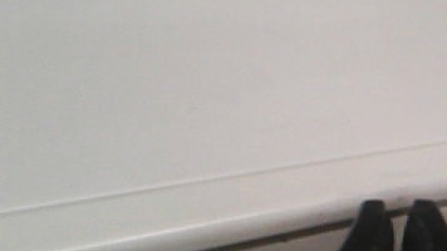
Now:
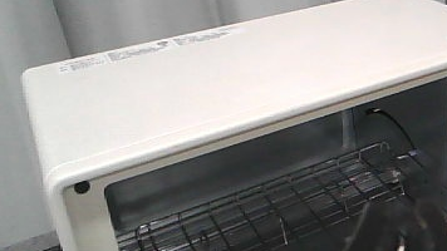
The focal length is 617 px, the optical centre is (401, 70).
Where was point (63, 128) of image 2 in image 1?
out of view
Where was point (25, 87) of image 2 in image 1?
out of view
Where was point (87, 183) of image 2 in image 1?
out of view
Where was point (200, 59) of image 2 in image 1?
out of view
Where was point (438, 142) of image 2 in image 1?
out of view
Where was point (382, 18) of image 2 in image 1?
out of view
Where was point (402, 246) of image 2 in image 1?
on the gripper
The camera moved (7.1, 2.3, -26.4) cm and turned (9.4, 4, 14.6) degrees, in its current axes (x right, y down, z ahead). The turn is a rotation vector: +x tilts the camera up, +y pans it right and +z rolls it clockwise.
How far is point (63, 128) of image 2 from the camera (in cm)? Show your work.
In image 1: out of view, so can't triangulate
Estimated depth ~ 38.4 cm
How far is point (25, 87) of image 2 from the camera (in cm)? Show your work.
In image 1: out of view, so can't triangulate
Estimated depth ~ 45.7 cm
